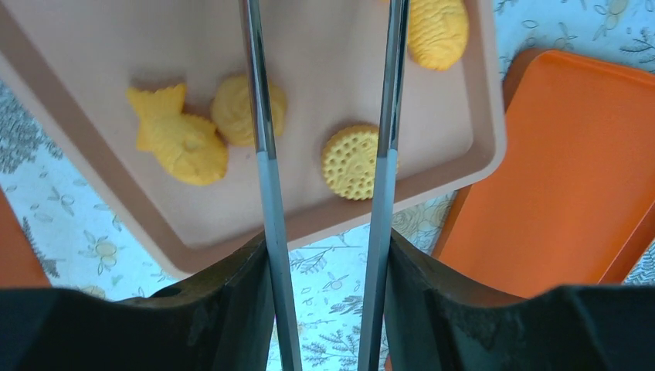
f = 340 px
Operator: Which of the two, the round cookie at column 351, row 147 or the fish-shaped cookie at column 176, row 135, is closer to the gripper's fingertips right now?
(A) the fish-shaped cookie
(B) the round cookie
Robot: B
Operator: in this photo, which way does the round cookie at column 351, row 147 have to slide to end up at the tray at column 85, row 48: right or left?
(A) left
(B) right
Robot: A
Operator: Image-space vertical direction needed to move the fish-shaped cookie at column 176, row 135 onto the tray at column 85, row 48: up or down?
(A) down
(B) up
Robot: B
